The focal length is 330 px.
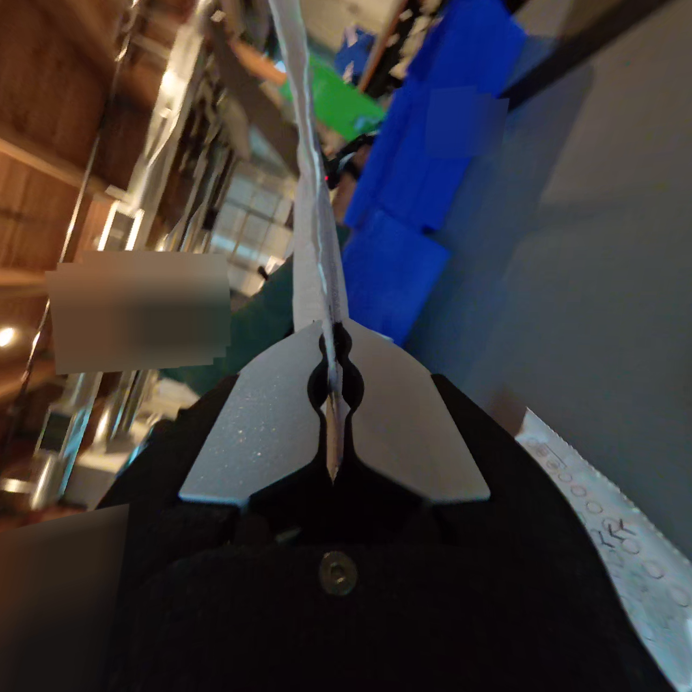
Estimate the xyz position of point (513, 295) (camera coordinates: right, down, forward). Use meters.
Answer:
(0.140, -0.042, 0.276)

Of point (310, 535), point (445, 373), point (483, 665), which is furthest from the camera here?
point (445, 373)

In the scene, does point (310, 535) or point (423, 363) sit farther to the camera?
point (423, 363)

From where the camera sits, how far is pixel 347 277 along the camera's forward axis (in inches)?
13.67

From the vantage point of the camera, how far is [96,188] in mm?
3728

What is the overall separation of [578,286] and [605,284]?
0.017 m

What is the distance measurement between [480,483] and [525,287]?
9.57 inches

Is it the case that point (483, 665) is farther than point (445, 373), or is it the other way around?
point (445, 373)

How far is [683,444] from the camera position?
14.5cm

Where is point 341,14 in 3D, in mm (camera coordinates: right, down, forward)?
(-66, -4774, 4724)

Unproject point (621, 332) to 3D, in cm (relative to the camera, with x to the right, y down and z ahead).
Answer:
(15.4, -0.7, 18.6)

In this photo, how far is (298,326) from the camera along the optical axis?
0.463ft

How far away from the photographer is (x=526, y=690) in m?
0.039

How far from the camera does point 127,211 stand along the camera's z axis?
3.908 meters

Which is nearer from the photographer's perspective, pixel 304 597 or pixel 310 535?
pixel 304 597

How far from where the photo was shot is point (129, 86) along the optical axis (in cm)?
370.6

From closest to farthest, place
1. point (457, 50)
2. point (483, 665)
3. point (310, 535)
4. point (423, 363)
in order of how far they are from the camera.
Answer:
point (483, 665) < point (310, 535) < point (423, 363) < point (457, 50)

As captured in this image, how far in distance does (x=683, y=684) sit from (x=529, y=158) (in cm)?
37.0

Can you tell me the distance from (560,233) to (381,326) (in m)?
0.176

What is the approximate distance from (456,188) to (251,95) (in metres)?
0.907

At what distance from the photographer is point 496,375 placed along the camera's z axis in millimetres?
261

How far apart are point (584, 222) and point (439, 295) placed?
16.9 centimetres

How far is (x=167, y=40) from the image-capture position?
410.4cm
